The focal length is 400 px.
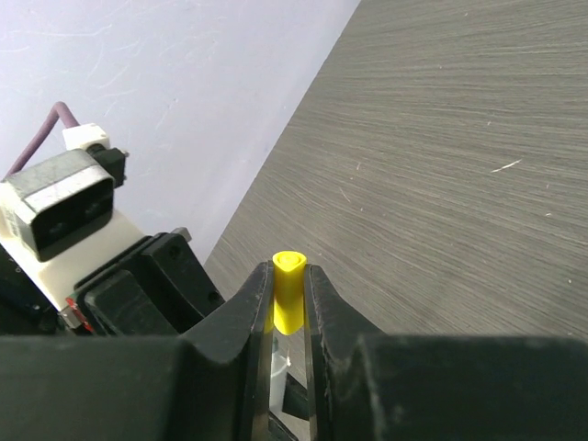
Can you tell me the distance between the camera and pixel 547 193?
29.9 centimetres

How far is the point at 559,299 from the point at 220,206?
0.579 metres

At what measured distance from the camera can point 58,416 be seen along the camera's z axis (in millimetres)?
30

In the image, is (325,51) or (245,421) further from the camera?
(325,51)

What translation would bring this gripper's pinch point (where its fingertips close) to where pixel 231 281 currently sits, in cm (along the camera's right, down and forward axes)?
(-9.3, 7.3, 45.6)

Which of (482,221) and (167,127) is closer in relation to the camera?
(482,221)

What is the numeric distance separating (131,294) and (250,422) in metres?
0.137

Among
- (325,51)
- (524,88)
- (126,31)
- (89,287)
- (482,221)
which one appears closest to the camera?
(89,287)

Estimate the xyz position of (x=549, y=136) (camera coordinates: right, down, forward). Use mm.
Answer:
(206, -68, 318)

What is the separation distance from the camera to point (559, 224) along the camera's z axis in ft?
0.926

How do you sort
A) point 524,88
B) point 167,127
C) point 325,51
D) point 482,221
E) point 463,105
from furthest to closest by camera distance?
1. point 325,51
2. point 167,127
3. point 463,105
4. point 524,88
5. point 482,221

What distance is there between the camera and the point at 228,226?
0.697 m

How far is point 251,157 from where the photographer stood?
738mm

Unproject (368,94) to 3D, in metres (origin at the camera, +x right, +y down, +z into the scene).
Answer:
(0.102, -0.172, 0.542)

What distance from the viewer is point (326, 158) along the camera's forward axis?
1.815 feet

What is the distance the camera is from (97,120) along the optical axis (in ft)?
1.999

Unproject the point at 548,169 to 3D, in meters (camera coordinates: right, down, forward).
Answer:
(0.198, -0.040, 0.306)

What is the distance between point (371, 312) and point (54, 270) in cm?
27.3

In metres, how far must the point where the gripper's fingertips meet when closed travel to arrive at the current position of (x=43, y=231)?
0.110

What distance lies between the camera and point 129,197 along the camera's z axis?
0.665 metres

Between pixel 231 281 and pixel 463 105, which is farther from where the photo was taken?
pixel 231 281

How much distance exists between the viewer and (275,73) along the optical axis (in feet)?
2.331

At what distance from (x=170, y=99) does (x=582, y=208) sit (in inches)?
22.84

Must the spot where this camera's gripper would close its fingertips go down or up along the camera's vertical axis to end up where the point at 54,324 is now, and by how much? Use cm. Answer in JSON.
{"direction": "down", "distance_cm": 4.8}

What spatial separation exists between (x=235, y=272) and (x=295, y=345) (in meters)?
0.204

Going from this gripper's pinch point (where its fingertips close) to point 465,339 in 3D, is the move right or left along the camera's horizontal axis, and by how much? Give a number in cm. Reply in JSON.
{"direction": "right", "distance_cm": 1.7}

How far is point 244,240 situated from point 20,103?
0.374 metres
